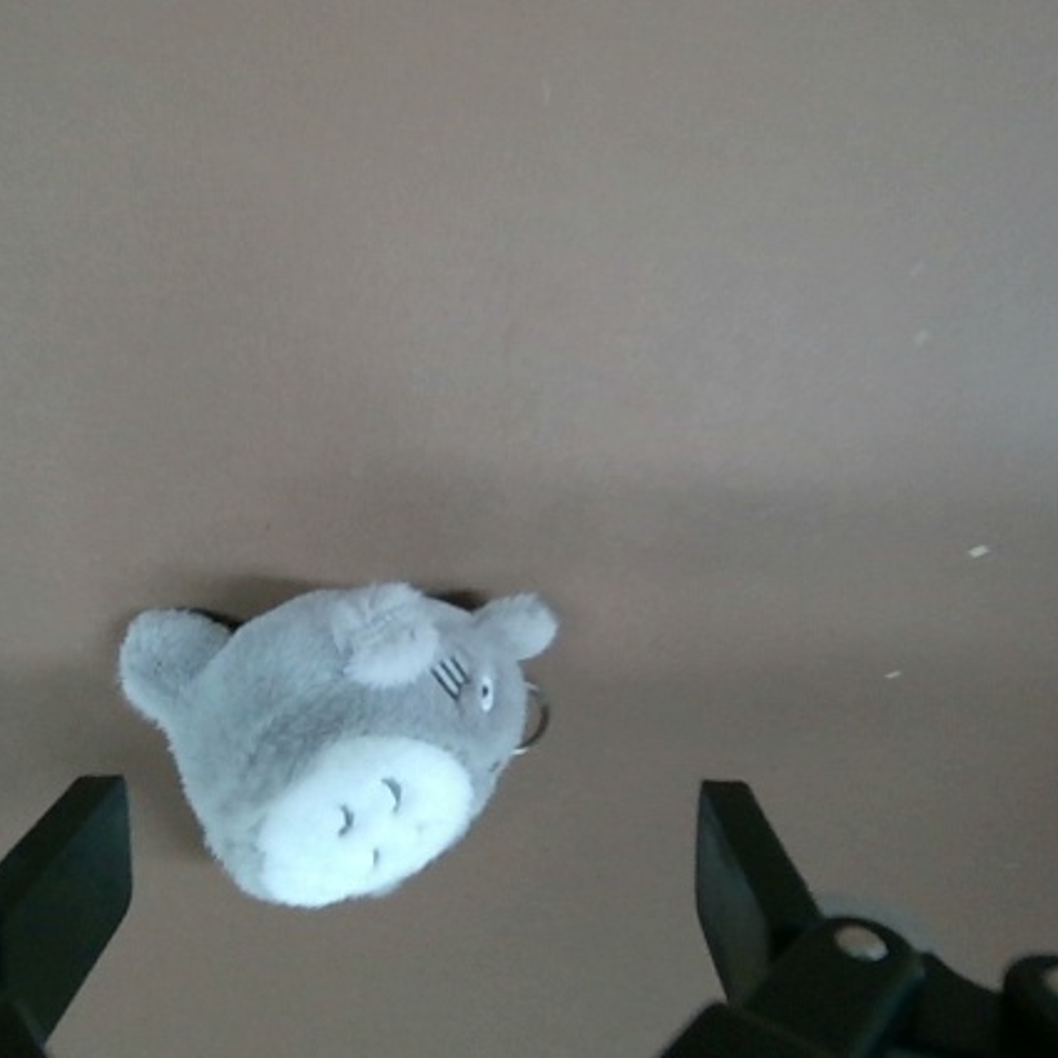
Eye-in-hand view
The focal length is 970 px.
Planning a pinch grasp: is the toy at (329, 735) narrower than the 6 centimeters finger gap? no
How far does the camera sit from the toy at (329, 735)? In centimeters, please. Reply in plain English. Along the camera's viewing axis, the toy at (329, 735) is 21.9 centimeters out.
